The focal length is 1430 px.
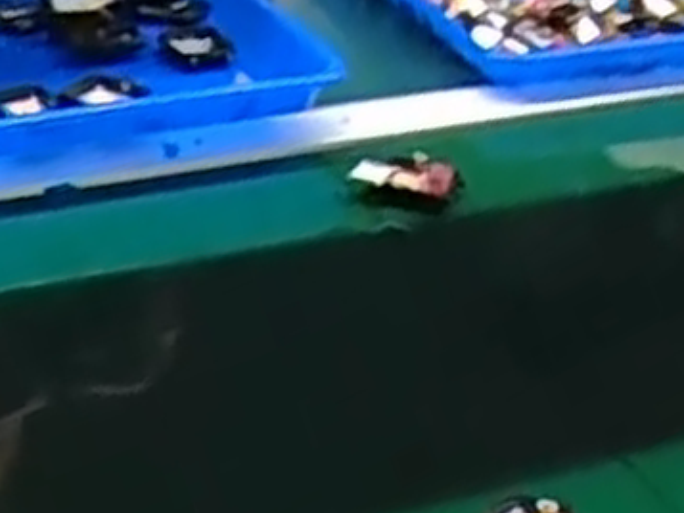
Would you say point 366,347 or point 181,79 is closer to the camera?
point 181,79

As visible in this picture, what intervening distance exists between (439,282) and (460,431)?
179 millimetres

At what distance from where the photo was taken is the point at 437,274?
5.492 feet

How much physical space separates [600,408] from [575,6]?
2.413 feet

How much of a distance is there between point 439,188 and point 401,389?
3.212 ft

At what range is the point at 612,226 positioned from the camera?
1529 millimetres

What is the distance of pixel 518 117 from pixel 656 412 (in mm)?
767

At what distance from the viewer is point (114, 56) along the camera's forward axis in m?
0.83

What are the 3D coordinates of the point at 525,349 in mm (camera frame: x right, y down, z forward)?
(210, 106, 1621)

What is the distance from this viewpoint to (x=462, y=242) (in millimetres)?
1653

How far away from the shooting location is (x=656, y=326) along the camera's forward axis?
59.36 inches

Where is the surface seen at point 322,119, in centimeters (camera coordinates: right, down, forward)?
(-1.1, -7.9, 83.6)

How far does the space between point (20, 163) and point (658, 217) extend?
90.6cm

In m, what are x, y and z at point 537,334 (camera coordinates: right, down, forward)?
(0.223, 0.089, 1.617)

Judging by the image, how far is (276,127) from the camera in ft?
2.67

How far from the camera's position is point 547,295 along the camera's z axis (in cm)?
158.1

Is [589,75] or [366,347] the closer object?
[589,75]

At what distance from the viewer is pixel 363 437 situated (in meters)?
1.72

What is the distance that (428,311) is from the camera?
1.69m

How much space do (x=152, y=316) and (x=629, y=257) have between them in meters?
0.72
